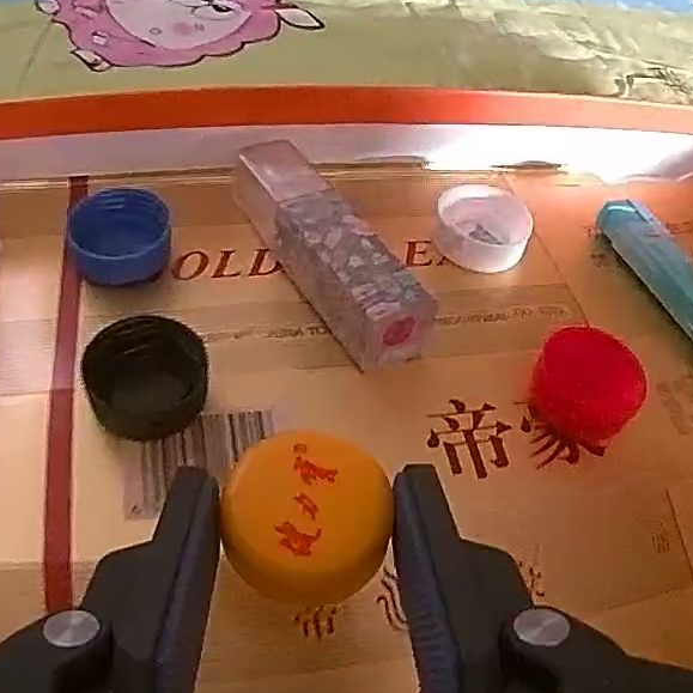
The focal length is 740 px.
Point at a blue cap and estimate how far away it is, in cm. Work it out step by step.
Pixel: (113, 236)
Edge pixels: (66, 236), (170, 236)
Size in pixels = 170 - 66 = 104 px
Real size ≈ 3.0 cm
Distance from the camera = focal length × real size / size in pixels = 740 × 3.0 / 104 = 21.3 cm
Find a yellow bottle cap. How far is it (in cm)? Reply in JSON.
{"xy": [305, 500], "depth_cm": 11.7}
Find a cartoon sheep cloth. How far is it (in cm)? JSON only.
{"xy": [120, 20], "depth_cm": 31.5}
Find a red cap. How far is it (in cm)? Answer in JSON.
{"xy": [585, 388], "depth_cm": 17.6}
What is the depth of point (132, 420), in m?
0.16
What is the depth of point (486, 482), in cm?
16.9
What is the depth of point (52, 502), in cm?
15.2
